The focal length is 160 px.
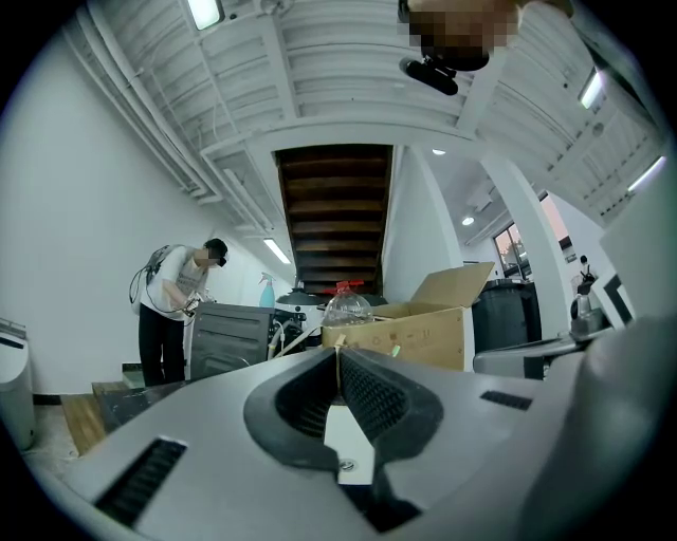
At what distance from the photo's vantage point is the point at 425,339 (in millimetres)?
500

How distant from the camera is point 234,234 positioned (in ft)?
8.810

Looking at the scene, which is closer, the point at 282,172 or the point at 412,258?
the point at 412,258

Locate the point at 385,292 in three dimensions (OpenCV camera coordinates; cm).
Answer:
(77.4, 35.7, 251.2)

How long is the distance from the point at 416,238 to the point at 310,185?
1.290 m

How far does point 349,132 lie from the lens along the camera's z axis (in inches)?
46.55

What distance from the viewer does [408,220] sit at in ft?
4.949

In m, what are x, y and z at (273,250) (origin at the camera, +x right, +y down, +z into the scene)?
(-1.428, -0.429, 3.390)

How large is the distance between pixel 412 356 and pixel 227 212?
3.197 meters

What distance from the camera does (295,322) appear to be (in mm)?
980

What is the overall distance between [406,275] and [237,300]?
9.777 feet

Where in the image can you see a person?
(175, 306)

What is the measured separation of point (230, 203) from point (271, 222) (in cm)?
79.6

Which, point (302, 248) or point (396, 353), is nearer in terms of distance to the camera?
point (396, 353)

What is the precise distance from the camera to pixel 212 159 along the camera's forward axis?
1274 millimetres

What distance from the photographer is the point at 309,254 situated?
7.861 ft

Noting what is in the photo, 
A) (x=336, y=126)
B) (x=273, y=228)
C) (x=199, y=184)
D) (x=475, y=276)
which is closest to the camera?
(x=475, y=276)

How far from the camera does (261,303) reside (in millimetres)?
780
